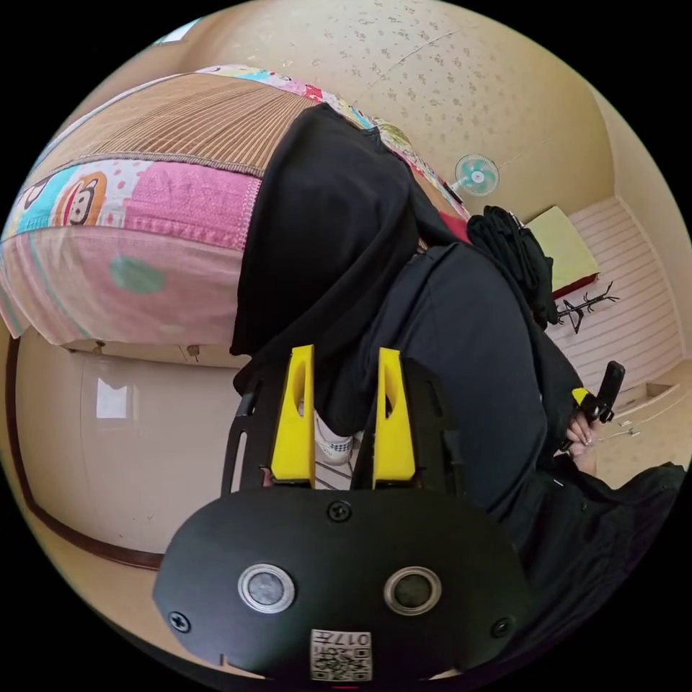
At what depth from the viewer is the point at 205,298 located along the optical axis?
22.4 cm

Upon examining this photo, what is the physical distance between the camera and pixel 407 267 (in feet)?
0.862

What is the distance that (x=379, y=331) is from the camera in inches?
9.88

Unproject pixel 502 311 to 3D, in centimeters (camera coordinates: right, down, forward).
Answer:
(17.1, -4.7, 18.8)

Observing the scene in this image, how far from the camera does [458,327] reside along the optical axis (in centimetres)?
19.8

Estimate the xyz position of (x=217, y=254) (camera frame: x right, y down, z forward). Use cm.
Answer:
(-14.3, -10.6, 17.6)

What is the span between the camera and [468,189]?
1.330m

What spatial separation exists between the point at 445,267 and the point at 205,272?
0.295 metres

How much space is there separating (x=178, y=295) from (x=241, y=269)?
0.339ft

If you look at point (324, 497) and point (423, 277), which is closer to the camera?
point (324, 497)

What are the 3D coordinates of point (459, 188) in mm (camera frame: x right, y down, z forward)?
(1043, -1572, 1378)

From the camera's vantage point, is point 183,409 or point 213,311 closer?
point 213,311

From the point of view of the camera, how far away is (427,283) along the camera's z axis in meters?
0.235

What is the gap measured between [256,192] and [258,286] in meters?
0.113

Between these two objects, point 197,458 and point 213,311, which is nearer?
point 213,311

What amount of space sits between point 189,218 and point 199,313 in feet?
0.476

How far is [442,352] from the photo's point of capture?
19.9cm

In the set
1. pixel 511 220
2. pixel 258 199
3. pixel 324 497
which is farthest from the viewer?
pixel 511 220

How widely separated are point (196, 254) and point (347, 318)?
196 millimetres

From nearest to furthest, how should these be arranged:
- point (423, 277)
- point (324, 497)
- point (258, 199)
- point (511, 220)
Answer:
point (324, 497), point (258, 199), point (423, 277), point (511, 220)

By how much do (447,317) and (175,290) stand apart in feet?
1.085

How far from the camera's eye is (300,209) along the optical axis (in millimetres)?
195

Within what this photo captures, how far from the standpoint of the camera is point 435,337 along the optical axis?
0.210 metres
